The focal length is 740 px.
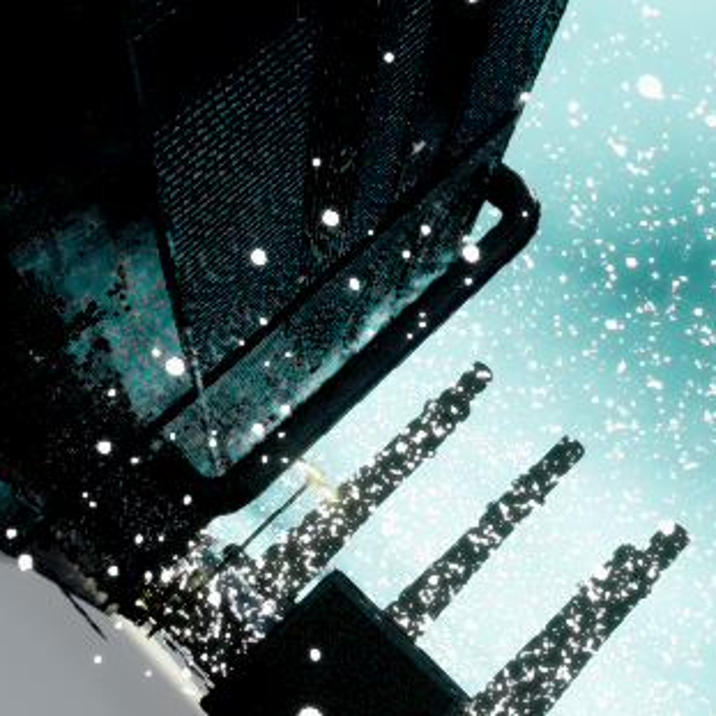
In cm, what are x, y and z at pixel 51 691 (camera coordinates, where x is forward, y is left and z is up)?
(712, 329, -359)

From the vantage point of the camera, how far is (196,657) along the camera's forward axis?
60.9 metres

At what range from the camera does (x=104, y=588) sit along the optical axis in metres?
19.2

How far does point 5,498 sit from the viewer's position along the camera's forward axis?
11543 mm

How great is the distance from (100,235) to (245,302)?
5.03m

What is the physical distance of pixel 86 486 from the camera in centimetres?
1360

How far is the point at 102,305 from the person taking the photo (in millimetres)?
10274

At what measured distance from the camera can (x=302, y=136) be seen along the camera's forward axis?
11855mm

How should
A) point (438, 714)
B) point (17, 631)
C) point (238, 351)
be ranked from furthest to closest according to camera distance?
point (238, 351) > point (438, 714) > point (17, 631)

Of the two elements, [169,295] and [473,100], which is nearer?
[169,295]

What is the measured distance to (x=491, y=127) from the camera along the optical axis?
730 inches

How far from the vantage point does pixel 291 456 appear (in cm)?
1747

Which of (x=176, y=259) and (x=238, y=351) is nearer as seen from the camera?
(x=176, y=259)

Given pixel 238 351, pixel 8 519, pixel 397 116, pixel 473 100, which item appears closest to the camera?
pixel 8 519

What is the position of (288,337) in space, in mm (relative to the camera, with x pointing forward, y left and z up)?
(17343, 1705, 432)

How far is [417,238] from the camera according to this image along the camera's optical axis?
20.0 meters

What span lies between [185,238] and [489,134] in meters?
9.76

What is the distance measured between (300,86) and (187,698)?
61.1ft

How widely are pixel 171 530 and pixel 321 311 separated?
26.1 feet

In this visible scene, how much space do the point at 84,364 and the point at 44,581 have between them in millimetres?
5939

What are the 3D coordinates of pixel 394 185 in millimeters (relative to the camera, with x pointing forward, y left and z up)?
(16254, -602, 3471)

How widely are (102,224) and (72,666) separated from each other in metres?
6.00

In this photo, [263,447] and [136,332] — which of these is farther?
[263,447]
